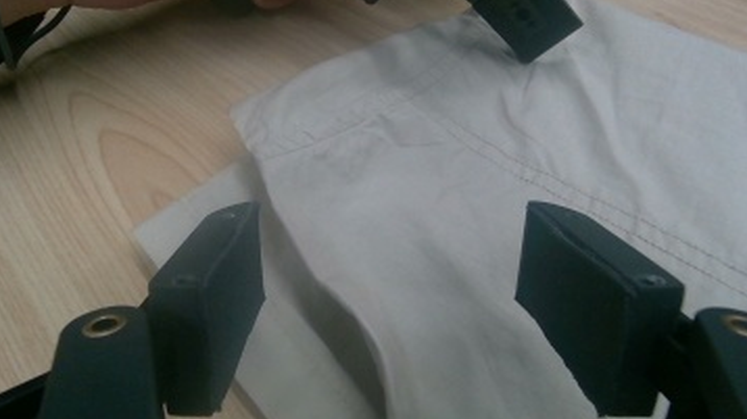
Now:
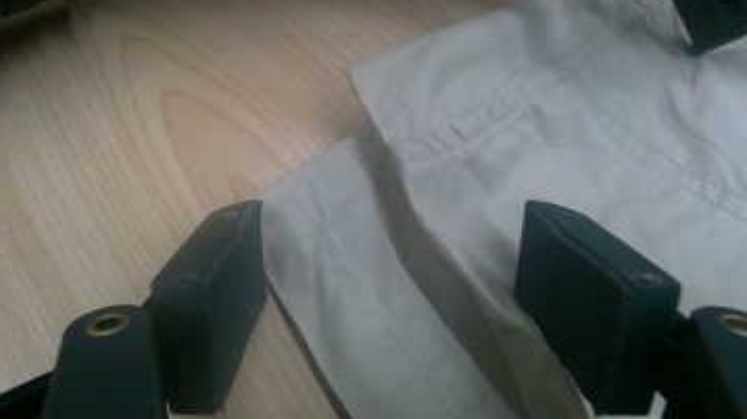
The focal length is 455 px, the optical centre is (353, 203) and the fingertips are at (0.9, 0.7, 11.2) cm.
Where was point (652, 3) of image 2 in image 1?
[484, 31]
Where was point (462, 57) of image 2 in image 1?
[317, 85]
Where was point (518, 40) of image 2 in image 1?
[371, 70]
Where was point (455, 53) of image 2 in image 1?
[309, 83]
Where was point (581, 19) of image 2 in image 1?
[428, 49]
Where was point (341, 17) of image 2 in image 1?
[246, 63]
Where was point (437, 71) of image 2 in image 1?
[293, 97]
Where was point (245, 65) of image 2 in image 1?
[167, 106]
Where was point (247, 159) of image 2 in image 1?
[165, 177]
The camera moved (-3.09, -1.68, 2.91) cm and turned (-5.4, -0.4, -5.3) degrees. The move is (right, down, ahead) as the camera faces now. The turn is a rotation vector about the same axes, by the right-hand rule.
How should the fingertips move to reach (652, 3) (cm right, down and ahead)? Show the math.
Match in image 1: (484, 31)
Lens distortion: small
Without the rotation = (484, 31) rotated by (5.4, 0.4, 5.3) degrees = (511, -7)
Disparity in x = 511 - 652 = -141 px
Pixels from centre = 511 - 353 = 158 px
Depth = (focal length * move right - pixels from centre * move ahead) / disparity = (455 * (-3.09) - 158 * 2.91) / (-141) = (-1405.95 - 459.78) / (-141) = -1865.73 / (-141) = 13.2 cm
Right of the camera = (x - centre x) * depth / focal length = (652 - 353) * 13.2 / 455 = 8.7 cm
Down from the camera = (y - centre y) * depth / focal length = (3 - 203) * 13.2 / 455 = -5.8 cm
From the fingertips = (right, down, depth) - fingertips = (8.7, -5.8, 13.2) - (0.9, 0.7, 11.2) = (7.8, -6.5, 2.0) cm
Would the fingertips close on that exact spot? no
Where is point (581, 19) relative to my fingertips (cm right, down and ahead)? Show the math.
Match in image 1: (428, 49)
Lens distortion: small
Without the rotation = (428, 49) rotated by (5.4, 0.4, 5.3) degrees = (451, 7)
Disparity in x = 451 - 581 = -130 px
Pixels from centre = 451 - 353 = 98 px
Depth = (focal length * move right - pixels from centre * move ahead) / disparity = (455 * (-3.09) - 98 * 2.91) / (-130) = (-1405.95 - 285.18) / (-130) = -1691.13 / (-130) = 13.0 cm
Right of the camera = (x - centre x) * depth / focal length = (581 - 353) * 13.0 / 455 = 6.5 cm
Down from the camera = (y - centre y) * depth / focal length = (19 - 203) * 13.0 / 455 = -5.3 cm
From the fingertips = (right, down, depth) - fingertips = (6.5, -5.3, 13.0) - (0.9, 0.7, 11.2) = (5.6, -6.0, 1.8) cm
Would the fingertips close on that exact spot? no
